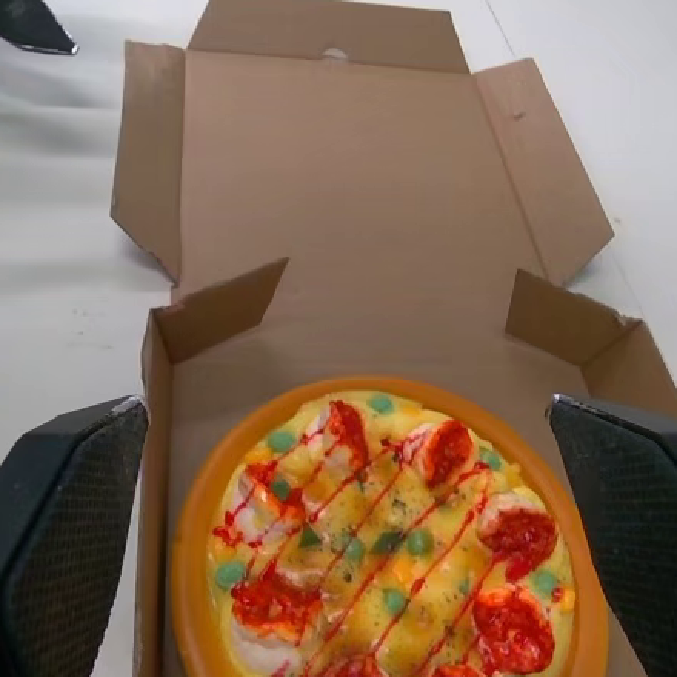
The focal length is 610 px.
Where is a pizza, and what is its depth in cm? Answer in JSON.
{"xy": [391, 579], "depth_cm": 22.6}
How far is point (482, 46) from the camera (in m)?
0.458
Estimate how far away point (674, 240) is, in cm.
36.9
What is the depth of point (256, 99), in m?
0.385
